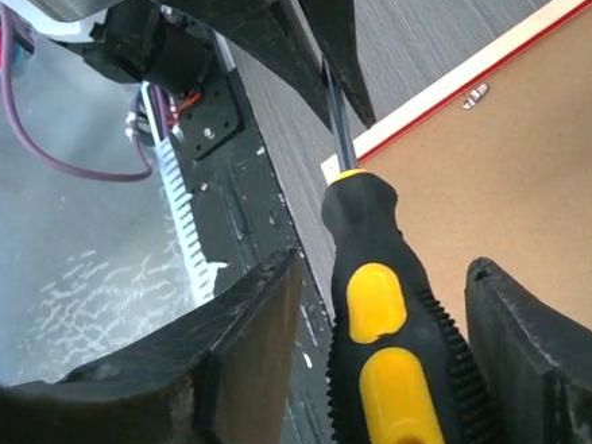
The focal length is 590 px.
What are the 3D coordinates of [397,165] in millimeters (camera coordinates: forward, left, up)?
(450, -80, 44)

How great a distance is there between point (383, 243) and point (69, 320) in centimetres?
61.5

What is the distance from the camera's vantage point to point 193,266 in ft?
1.910

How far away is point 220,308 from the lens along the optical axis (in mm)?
109

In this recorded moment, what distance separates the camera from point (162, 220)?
0.622m

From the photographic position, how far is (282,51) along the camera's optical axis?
193mm

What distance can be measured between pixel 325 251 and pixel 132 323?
0.781 feet

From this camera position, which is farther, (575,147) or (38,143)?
(38,143)

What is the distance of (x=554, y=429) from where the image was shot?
6.5 cm

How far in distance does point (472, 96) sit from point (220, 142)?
10.42 inches

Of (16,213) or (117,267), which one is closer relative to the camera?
(117,267)

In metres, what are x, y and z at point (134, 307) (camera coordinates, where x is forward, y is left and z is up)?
(0.625, 0.159, -0.085)

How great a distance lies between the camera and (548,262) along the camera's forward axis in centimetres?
36.5

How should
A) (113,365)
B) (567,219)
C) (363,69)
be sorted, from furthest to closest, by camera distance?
(363,69), (567,219), (113,365)

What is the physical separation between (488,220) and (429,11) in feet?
0.622

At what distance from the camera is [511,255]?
38.1 centimetres

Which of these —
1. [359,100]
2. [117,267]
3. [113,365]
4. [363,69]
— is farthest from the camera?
[117,267]

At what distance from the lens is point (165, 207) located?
625mm

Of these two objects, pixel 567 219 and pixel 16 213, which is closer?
pixel 567 219

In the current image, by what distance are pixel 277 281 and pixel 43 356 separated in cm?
65.2

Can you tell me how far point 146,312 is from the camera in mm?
612

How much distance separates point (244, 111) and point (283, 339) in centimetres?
46.9

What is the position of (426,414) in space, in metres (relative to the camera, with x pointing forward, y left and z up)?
(0.105, -0.024, -0.035)
